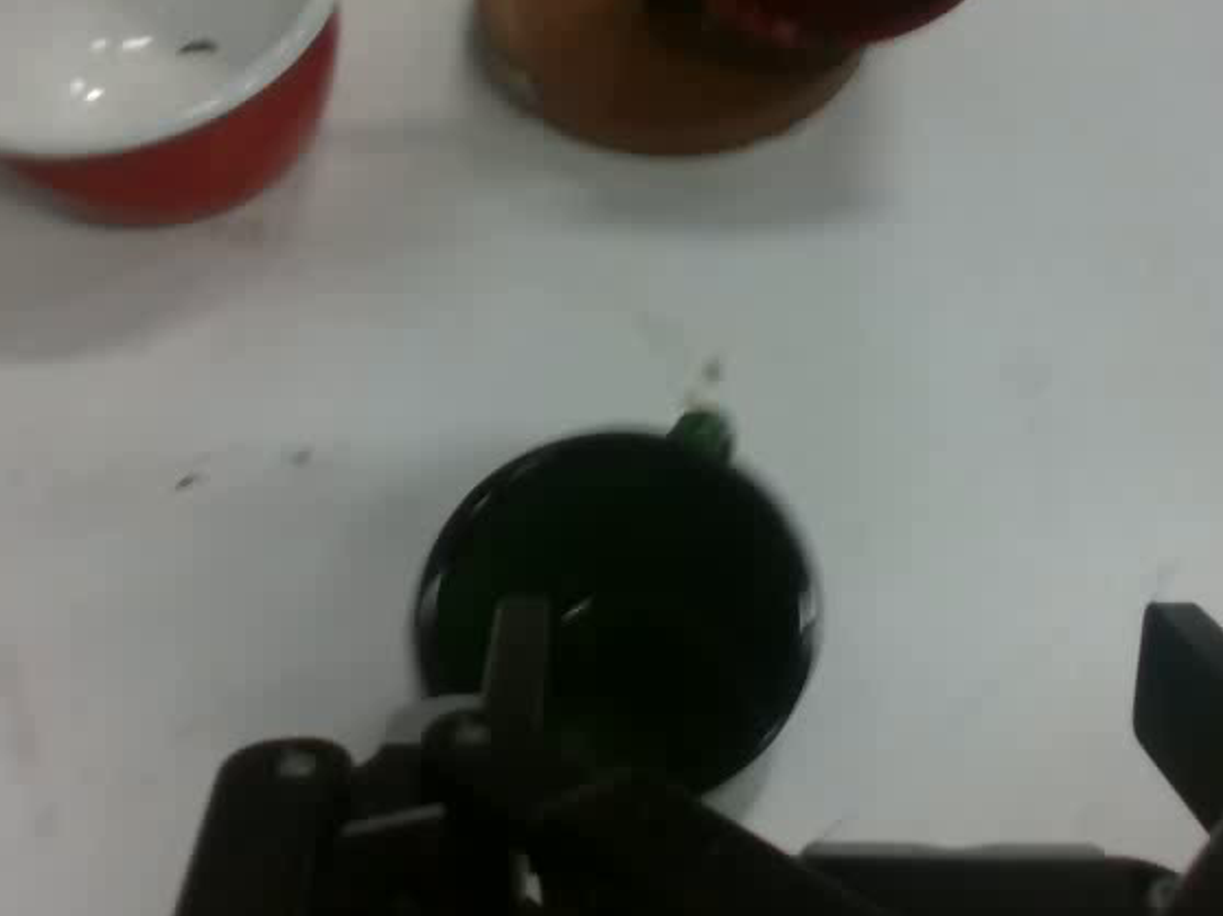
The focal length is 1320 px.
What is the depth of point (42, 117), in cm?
46.5
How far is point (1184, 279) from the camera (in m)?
0.43
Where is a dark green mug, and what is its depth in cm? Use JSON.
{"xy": [669, 568], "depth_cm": 35.2}
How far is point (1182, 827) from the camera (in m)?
0.34
